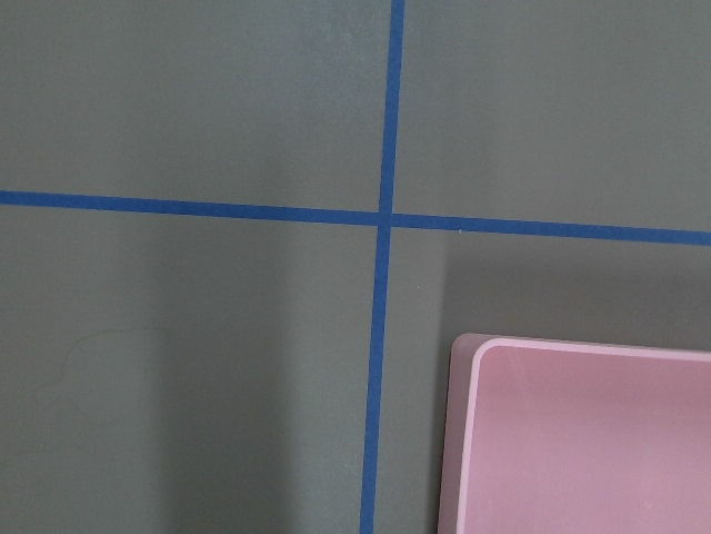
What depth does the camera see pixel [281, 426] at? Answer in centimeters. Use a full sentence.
Pixel [281, 426] appears at a camera distance of 37.9 cm.

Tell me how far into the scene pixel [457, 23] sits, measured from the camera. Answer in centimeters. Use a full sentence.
The range from the camera to pixel [457, 23] is 38.3 cm.

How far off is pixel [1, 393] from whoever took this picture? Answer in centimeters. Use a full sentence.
Looking through the camera, pixel [1, 393] is about 37.6 cm away.

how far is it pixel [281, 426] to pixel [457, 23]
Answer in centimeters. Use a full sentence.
Going straight from pixel [281, 426] to pixel [457, 23] covers 32.6 cm.

